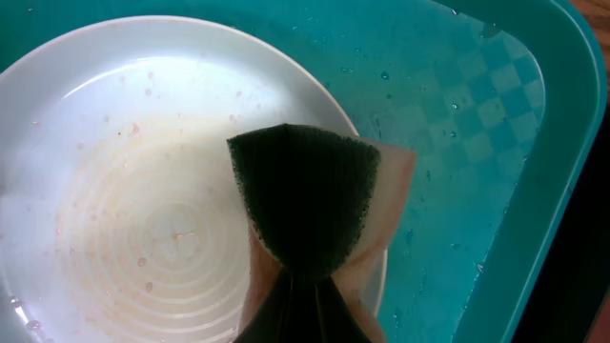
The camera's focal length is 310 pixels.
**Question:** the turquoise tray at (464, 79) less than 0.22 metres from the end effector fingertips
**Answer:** Yes.

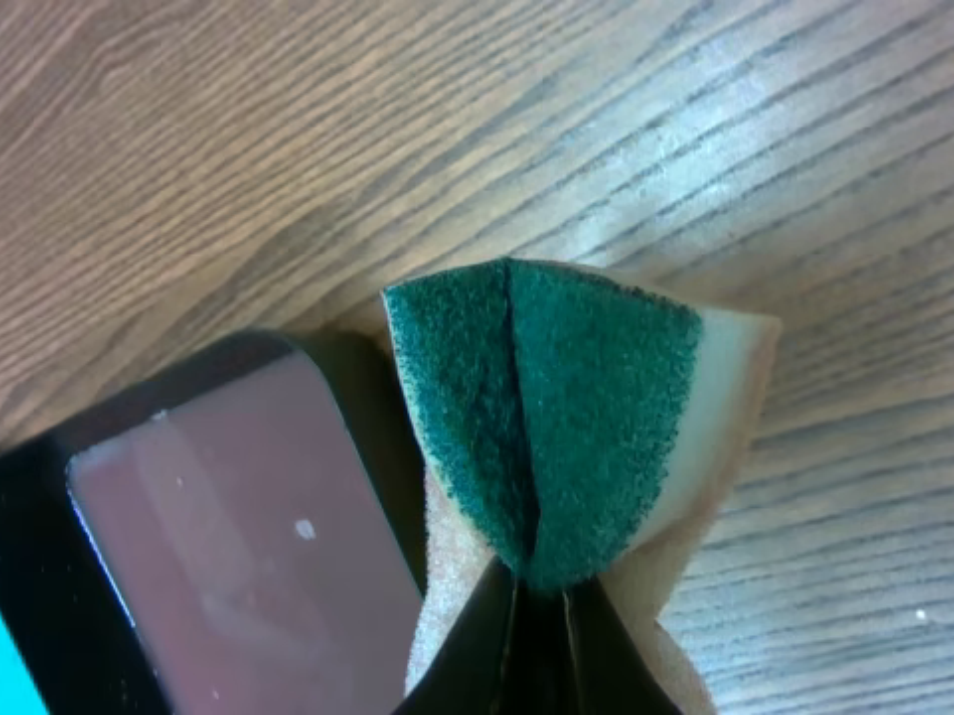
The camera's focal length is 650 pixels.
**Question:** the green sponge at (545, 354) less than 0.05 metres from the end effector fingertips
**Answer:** Yes.

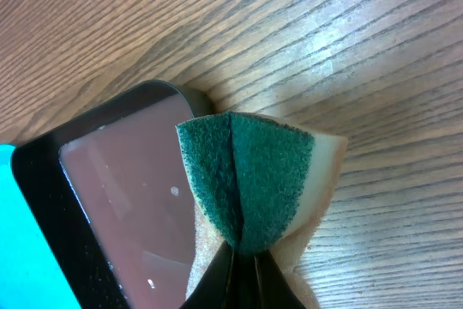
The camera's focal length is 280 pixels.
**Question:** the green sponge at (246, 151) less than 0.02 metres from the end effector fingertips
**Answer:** No.

